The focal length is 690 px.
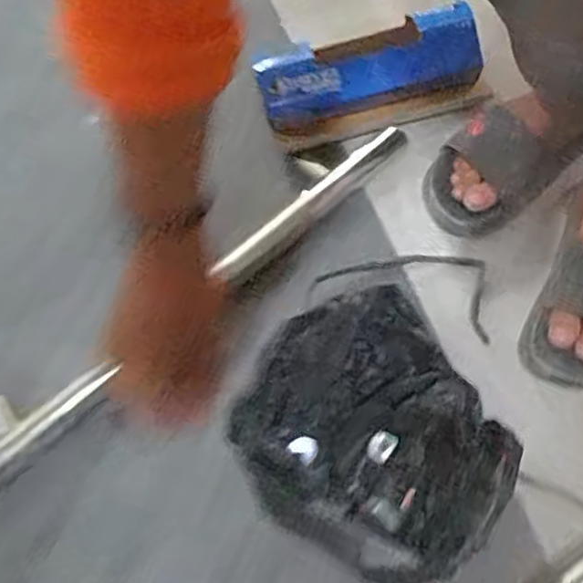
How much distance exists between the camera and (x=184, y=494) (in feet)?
2.327

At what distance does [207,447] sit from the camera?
71.8 cm

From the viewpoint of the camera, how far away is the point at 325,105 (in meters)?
0.797

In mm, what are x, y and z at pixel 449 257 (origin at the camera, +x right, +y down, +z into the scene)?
(175, -38, 746)

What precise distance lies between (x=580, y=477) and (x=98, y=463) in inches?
17.50

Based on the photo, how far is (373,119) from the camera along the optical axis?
2.634ft

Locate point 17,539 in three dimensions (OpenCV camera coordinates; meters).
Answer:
(-0.228, 0.204, 0.712)

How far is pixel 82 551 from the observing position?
705mm

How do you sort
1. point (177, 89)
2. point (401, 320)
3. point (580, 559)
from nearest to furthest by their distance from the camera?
point (177, 89) → point (580, 559) → point (401, 320)

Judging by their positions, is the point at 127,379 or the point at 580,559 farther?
the point at 127,379

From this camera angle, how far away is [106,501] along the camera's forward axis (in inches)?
28.30

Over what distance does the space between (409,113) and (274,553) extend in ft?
1.575

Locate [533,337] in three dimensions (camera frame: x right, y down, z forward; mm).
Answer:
(245, 45, 687)

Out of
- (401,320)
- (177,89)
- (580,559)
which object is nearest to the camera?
(177,89)

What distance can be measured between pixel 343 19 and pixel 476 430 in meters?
0.622

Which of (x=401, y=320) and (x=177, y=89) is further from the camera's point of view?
(x=401, y=320)

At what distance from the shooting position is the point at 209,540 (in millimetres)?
692

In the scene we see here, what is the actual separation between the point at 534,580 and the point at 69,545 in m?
0.404

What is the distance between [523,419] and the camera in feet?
2.176

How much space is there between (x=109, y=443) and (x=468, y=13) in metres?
0.604

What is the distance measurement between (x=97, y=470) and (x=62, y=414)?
0.206ft

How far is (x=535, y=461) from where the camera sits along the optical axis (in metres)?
0.646

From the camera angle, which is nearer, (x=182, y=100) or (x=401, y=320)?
(x=182, y=100)
